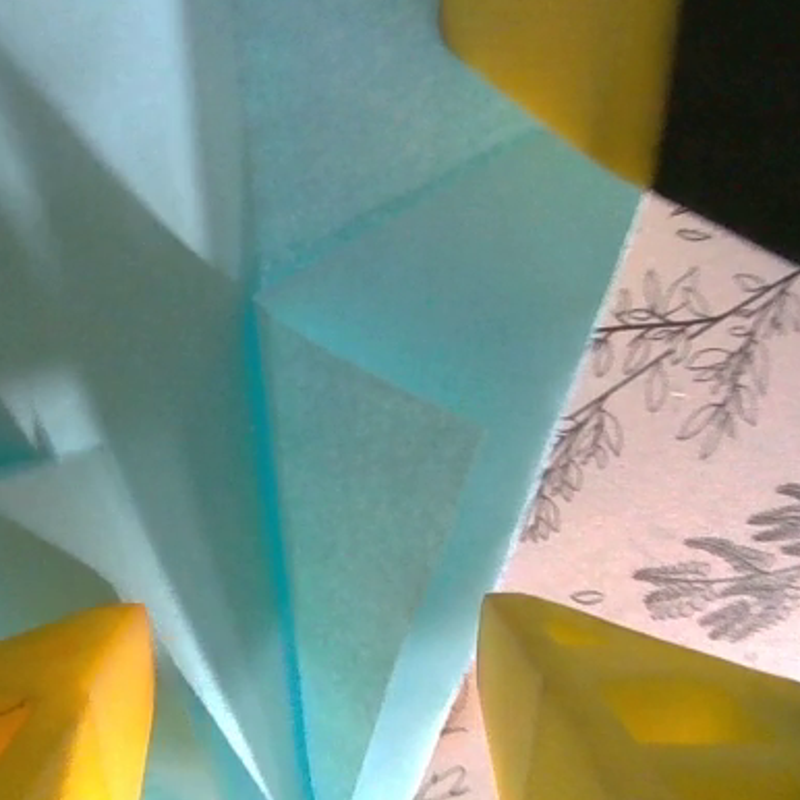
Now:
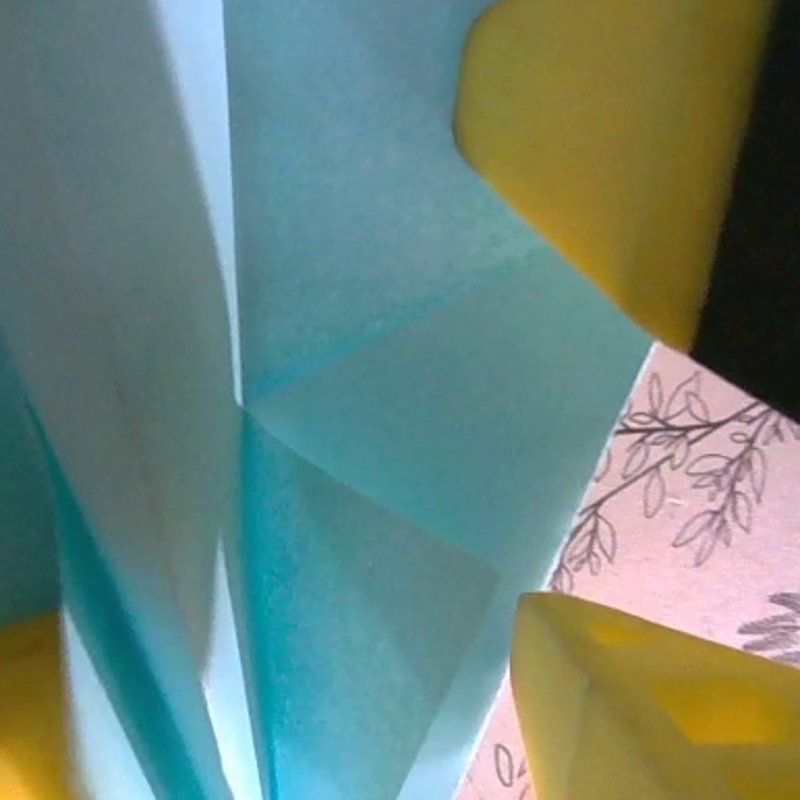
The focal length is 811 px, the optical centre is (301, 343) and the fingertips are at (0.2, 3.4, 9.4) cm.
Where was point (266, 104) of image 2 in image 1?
[263, 13]
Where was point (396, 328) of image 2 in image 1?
[393, 217]
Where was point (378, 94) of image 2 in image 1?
out of view
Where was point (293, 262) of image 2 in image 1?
[294, 162]
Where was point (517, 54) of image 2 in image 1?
out of view
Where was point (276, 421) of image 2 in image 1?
[281, 308]
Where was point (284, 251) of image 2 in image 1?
[286, 152]
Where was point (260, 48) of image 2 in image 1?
out of view
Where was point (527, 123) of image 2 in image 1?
[497, 5]
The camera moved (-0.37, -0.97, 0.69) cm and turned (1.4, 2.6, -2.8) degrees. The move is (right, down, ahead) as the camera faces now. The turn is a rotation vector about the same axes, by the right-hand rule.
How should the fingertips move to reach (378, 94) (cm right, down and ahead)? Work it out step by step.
Same point in image 1: out of view, so can't triangulate
Estimated depth: about 9.3 cm
Right of the camera = (x - centre x) * depth / focal length = (378 - 301) * 9.3 / 811 = 0.9 cm
Down from the camera = (y - centre y) * depth / focal length = (94 - 343) * 9.3 / 811 = -2.9 cm
From the fingertips = (right, down, depth) - fingertips = (0.9, -2.9, 9.3) - (0.2, 3.4, 9.4) = (0.7, -6.3, -0.1) cm
Between the fingers? no
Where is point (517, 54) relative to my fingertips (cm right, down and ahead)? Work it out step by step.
Same point in image 1: out of view, so can't triangulate
Estimated depth: about 7.8 cm
Right of the camera = (x - centre x) * depth / focal length = (517 - 301) * 7.8 / 811 = 2.1 cm
Down from the camera = (y - centre y) * depth / focal length = (54 - 343) * 7.8 / 811 = -2.8 cm
From the fingertips = (right, down, depth) - fingertips = (2.1, -2.8, 7.8) - (0.2, 3.4, 9.4) = (1.9, -6.2, -1.6) cm
Between the fingers? no
